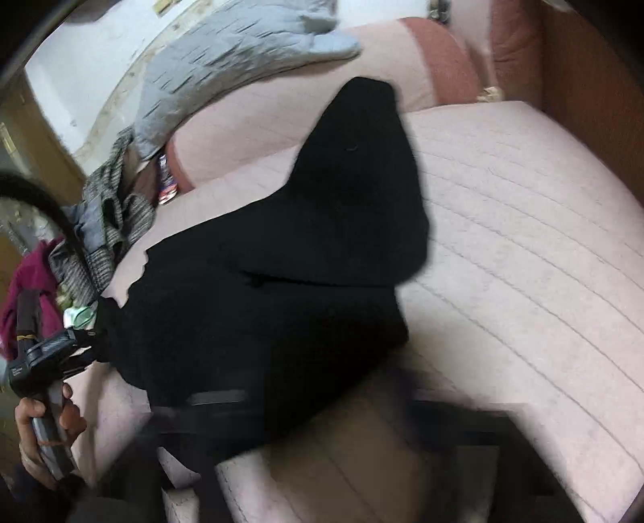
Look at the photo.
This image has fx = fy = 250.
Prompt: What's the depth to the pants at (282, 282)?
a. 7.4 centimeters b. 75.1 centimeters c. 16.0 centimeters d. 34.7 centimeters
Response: c

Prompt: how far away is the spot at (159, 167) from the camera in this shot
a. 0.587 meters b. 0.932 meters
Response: a

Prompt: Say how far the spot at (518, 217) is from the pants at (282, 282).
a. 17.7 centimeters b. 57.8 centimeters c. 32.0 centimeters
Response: a

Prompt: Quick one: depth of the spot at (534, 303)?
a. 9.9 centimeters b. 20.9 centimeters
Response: a

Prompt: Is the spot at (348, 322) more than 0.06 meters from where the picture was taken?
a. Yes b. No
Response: a

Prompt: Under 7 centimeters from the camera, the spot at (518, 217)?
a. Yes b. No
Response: b

